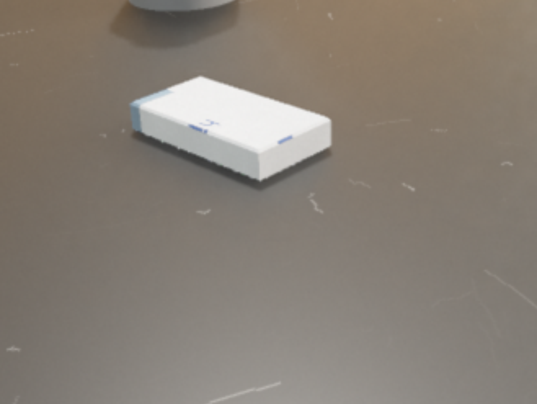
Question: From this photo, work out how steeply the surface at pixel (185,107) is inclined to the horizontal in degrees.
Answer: 0

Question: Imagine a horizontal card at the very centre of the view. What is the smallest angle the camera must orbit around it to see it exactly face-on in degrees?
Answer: 62

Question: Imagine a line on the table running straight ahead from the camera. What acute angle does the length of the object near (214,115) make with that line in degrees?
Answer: 45

